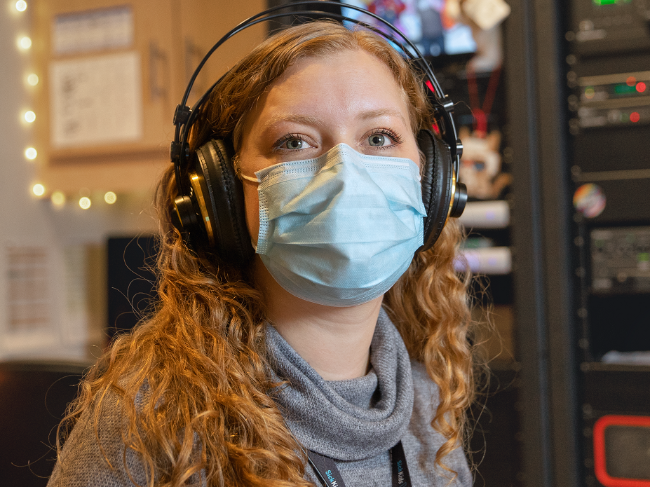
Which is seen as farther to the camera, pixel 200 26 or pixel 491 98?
pixel 200 26

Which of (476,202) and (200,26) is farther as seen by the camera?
(200,26)

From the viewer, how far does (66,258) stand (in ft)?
9.23

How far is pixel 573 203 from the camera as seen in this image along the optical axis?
1987 millimetres

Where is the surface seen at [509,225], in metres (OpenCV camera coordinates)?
(0.43, -0.04, 2.02)

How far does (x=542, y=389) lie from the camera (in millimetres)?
1932

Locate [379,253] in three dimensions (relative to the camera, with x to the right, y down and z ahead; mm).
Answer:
(56, 10, 881)

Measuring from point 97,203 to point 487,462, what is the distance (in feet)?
5.22

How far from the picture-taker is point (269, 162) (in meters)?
0.91

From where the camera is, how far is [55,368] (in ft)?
5.19

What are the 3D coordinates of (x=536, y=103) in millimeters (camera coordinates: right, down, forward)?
(485, -321, 1983)

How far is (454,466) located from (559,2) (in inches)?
52.6

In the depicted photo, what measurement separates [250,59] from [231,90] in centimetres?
4

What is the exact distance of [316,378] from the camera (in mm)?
894

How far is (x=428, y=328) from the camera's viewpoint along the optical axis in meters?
1.13

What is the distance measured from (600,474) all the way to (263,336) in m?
1.31

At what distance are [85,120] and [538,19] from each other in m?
1.38

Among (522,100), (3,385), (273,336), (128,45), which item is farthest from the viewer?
(128,45)

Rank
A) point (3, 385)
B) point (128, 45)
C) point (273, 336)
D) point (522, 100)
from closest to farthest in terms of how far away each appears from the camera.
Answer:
point (273, 336), point (3, 385), point (522, 100), point (128, 45)

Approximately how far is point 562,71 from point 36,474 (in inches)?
55.6

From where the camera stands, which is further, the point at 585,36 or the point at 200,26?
the point at 200,26

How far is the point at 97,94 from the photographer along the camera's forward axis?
2613mm

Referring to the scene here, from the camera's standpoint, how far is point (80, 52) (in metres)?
2.64
